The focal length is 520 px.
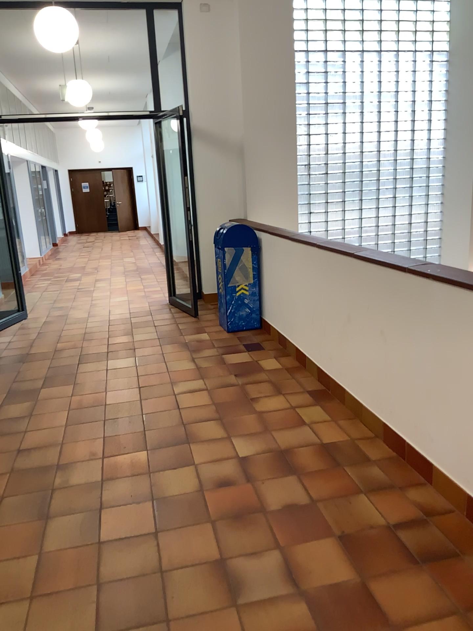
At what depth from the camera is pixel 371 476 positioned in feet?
8.68

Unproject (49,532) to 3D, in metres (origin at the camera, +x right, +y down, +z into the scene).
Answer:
(-0.84, 1.00, 2.35)

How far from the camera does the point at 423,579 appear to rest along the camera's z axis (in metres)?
1.97

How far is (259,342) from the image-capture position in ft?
15.9

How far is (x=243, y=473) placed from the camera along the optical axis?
2732 millimetres

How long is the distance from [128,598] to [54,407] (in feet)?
6.60

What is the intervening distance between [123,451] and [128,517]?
0.63 metres

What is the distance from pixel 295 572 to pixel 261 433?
3.77 ft

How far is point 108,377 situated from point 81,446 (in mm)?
1103

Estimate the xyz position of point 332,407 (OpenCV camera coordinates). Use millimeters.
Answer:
(645, 651, 3473)

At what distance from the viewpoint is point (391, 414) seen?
291 centimetres

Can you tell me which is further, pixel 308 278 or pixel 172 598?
pixel 308 278

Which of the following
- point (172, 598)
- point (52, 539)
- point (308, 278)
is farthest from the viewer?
point (308, 278)

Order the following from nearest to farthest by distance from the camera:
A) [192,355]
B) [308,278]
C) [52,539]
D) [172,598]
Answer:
[172,598] < [52,539] < [308,278] < [192,355]

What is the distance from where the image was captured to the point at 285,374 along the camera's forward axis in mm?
4066

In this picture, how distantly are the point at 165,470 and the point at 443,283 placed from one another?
170 cm

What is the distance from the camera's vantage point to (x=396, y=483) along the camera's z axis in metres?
2.57

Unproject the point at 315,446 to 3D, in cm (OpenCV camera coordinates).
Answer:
(45, 78, 297)

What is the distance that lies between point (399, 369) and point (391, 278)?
0.49 meters

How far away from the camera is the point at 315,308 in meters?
3.95

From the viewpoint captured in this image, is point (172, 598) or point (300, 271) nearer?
point (172, 598)

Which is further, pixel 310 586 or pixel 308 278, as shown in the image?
pixel 308 278

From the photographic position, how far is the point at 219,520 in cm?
237
